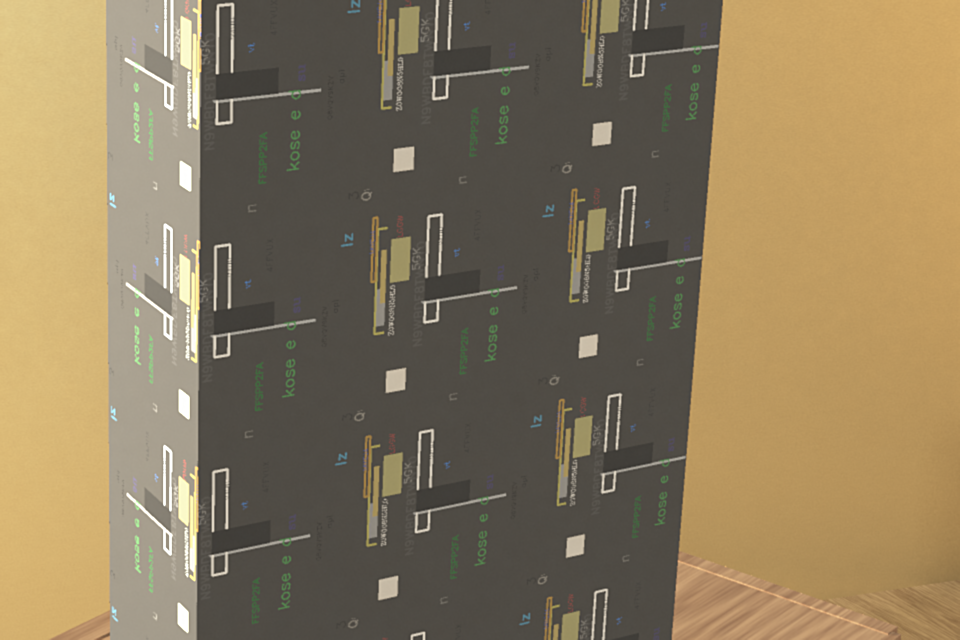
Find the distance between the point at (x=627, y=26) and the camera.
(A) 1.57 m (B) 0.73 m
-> B
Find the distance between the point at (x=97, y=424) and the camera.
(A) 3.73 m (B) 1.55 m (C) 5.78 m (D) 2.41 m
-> A
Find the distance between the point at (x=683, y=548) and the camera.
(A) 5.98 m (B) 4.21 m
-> B
